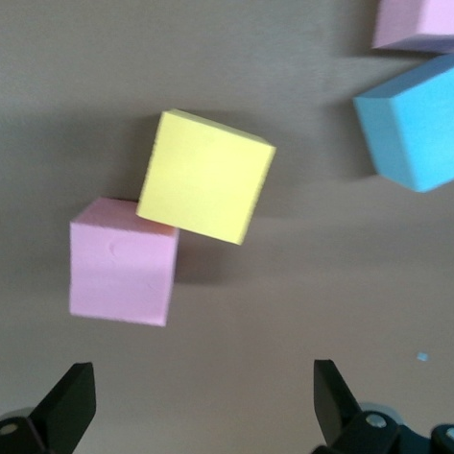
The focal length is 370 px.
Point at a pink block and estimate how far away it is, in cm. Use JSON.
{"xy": [123, 251], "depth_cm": 22.1}
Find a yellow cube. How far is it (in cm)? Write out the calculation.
Pixel: (208, 167)
Opposite edges: (149, 160), (259, 192)
Apparent span = √((259 − 149)² + (192 − 160)²) = 115 px
True span ≈ 6.3 cm
Depth = focal length × true span / apparent span = 370 × 6.3 / 115 = 20.3 cm
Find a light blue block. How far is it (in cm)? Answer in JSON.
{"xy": [442, 120], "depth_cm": 20.5}
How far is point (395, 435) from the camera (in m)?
0.098
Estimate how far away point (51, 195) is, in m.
0.267
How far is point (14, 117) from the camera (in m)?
0.248
